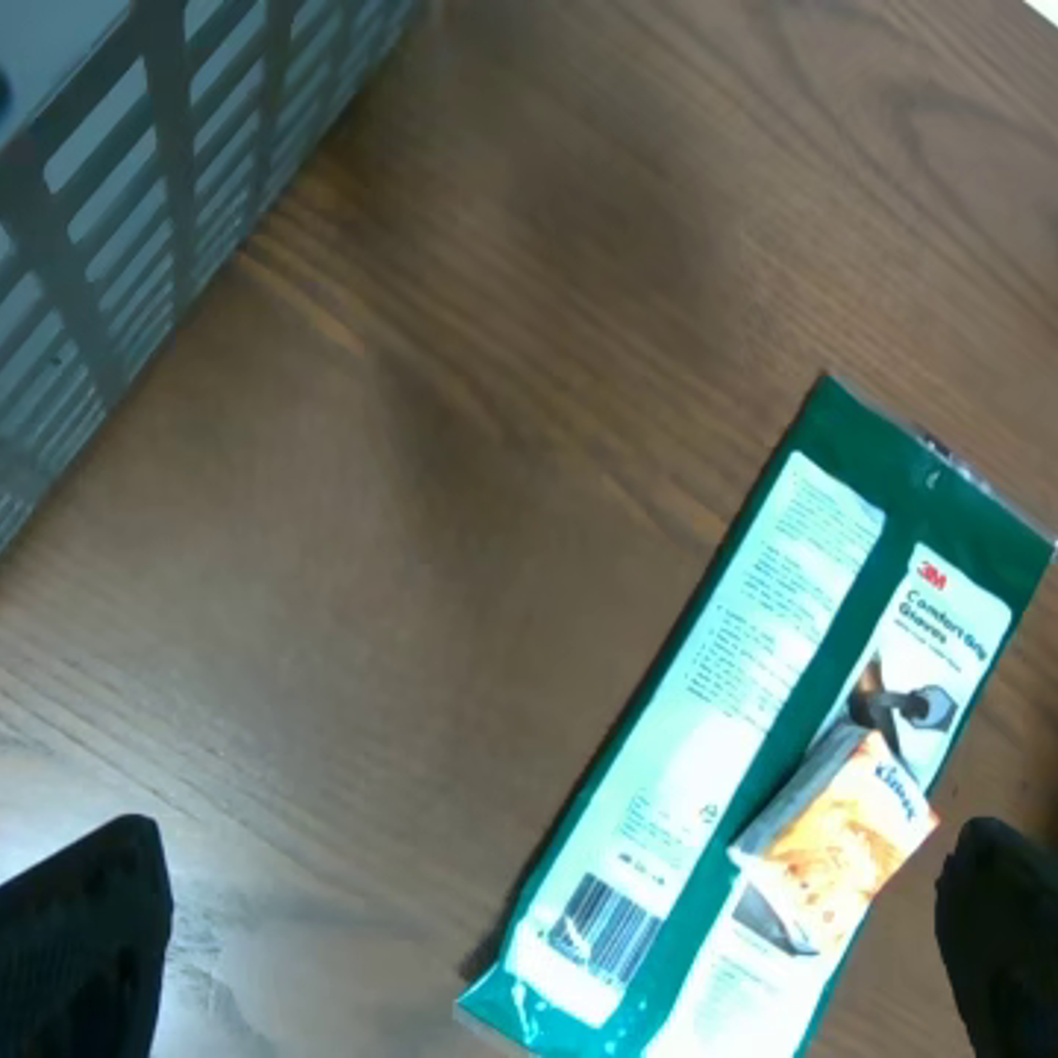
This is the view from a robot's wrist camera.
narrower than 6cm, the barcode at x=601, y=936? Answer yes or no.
Yes.
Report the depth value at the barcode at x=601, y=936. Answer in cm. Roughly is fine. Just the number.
36
